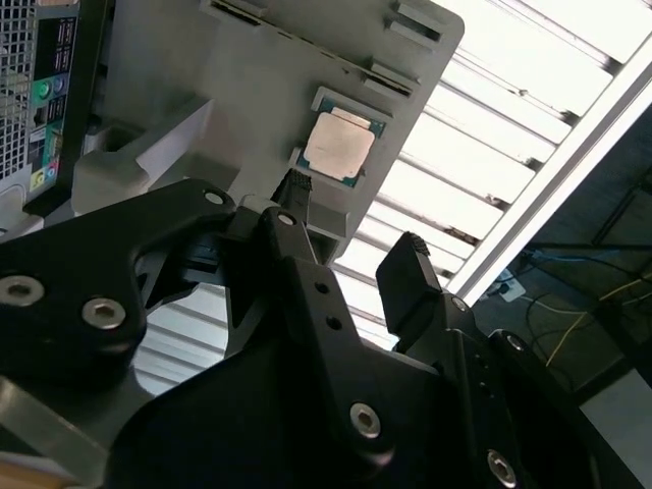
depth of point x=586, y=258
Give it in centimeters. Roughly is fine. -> 122
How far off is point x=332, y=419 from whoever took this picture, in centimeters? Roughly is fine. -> 6
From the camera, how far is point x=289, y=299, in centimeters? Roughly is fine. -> 9
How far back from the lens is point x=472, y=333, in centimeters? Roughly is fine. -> 11
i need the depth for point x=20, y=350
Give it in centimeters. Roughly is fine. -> 6
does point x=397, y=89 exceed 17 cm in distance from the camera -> Yes
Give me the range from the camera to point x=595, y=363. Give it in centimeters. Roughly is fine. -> 155
